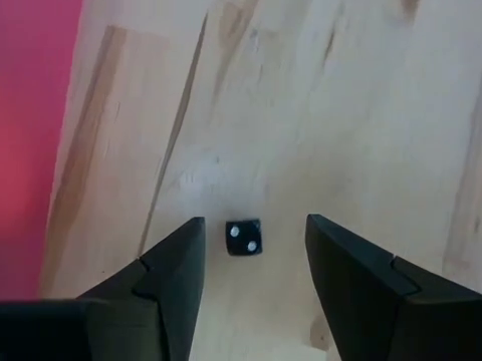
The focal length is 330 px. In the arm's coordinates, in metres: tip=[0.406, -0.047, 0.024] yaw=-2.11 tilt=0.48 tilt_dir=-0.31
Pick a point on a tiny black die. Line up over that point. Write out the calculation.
Tiny black die: pixel (243, 238)
Going straight down, the gripper lands at: (263, 232)
Offset right in the picture ~ -0.008 m
Offset up in the picture ~ -0.002 m
Picture right, in the arm's axes = (cos(yaw), sin(yaw)) = (cos(-2.11), sin(-2.11)) = (-0.513, -0.858)
Picture up, in the arm's axes = (-sin(yaw), cos(yaw)) = (0.858, -0.513)
Move = offset right * picture right + offset up * picture up = -0.008 * (-0.513, -0.858) + (-0.002) * (0.858, -0.513) = (0.002, 0.008) m
New position = tip + move = (0.406, -0.047) + (0.002, 0.008) = (0.408, -0.039) m
Distance to move = sqrt(0.002**2 + 0.008**2) = 0.008 m
Lined up before moving (within 0.02 m)? 0.008 < 0.02, so yes
